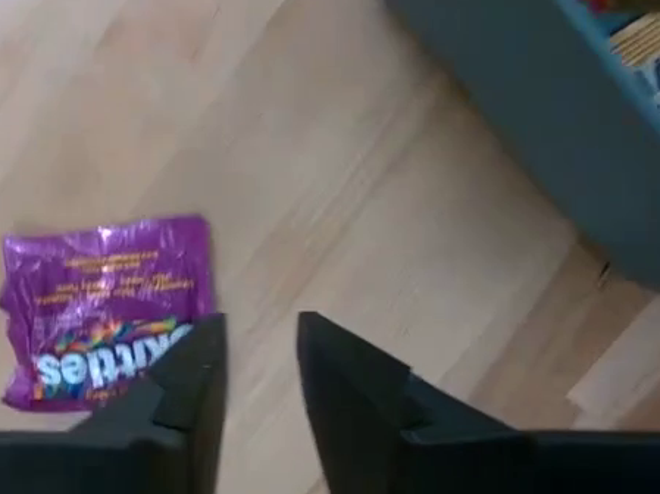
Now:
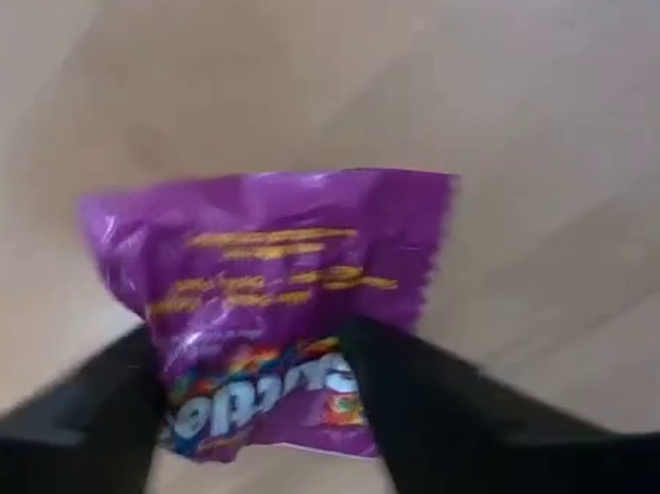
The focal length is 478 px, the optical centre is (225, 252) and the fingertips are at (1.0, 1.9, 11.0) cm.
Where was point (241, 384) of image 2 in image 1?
[104, 349]
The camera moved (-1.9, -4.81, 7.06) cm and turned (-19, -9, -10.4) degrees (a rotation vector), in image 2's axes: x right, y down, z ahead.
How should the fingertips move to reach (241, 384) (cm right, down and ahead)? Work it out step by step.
Match in image 1: (104, 349)
Lens distortion: small
Corrected for the turn = (104, 349) rotated by (19, 9, 10.4) degrees = (181, 173)
Disparity in y = 173 − 384 = -211 px
Pixels from centre = 173 − 252 = -79 px
Depth = (focal length × move down − pixels from centre × move ahead) ÷ disparity = (478 × (-4.81) − (-79) × 7.06) ÷ (-211) = (-2299.18 − (-557.74)) ÷ (-211) = -1741.44 ÷ (-211) = 8.3 cm
Right of the camera = (x − centre x) × depth ÷ focal length = (241 − 225) × 8.3 ÷ 478 = 0.3 cm
Down from the camera = (y − centre y) × depth ÷ focal length = (384 − 252) × 8.3 ÷ 478 = 2.3 cm
Offset = (right, down, depth) − fingertips = (0.3, 2.3, 8.3) − (1.0, 1.9, 11.0) = (-0.7, 0.4, -2.7) cm
Between the fingers? maybe
